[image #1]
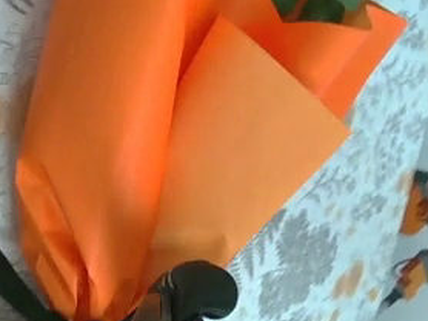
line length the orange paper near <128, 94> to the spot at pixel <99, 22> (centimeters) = 3.1
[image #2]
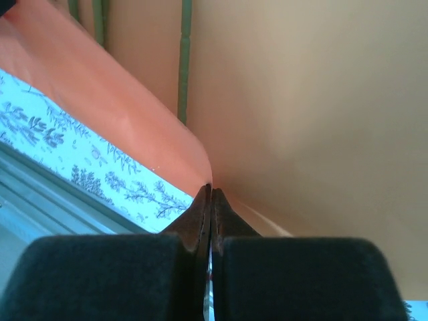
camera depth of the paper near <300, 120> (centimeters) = 12.5
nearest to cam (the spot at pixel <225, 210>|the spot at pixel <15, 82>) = spot at pixel <225, 210>
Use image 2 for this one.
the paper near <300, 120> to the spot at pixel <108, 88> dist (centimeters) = 12.3
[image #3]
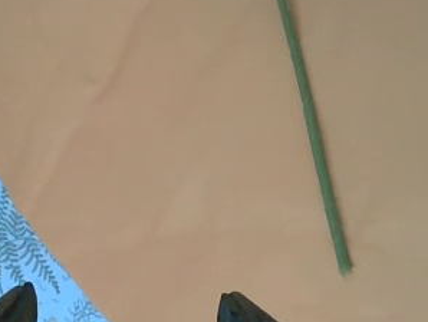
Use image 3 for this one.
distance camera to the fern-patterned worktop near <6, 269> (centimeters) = 45.8
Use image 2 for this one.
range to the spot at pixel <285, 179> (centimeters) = 14.0
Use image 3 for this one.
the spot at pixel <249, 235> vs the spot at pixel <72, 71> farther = spot at pixel <72, 71>
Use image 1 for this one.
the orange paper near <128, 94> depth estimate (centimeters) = 24.4
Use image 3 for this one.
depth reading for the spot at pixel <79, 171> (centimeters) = 40.7
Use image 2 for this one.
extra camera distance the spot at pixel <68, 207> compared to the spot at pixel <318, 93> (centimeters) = 15.7
